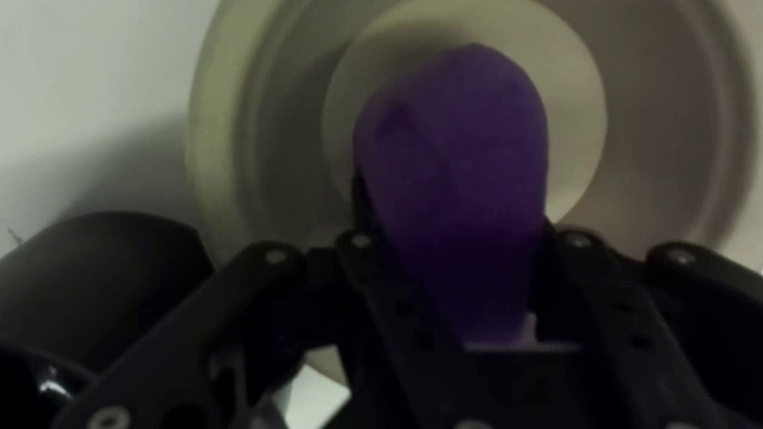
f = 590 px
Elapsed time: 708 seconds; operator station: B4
How far does the purple plushy seen at (467, 141) lie from the point of view of this shot (cm)? Just the number. -> 13.3
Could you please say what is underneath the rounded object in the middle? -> A pale, round dish
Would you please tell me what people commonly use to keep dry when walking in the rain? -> An umbrella or raincoat
If you measured the purple plushy seen at (467, 141) with a tape, what would you get along its longest side (cm)? Just the number. -> 5.7
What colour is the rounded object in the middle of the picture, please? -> It is purple.
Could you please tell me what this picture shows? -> A dark mechanical gripper is close to a smooth, rounded purple object, with a pale round dish behind it on a light surface.
i wonder if the purple plushy seen at (467, 141) is wider than 2.5 centimeters
Answer yes or no. -> Yes
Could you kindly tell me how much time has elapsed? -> 708 seconds
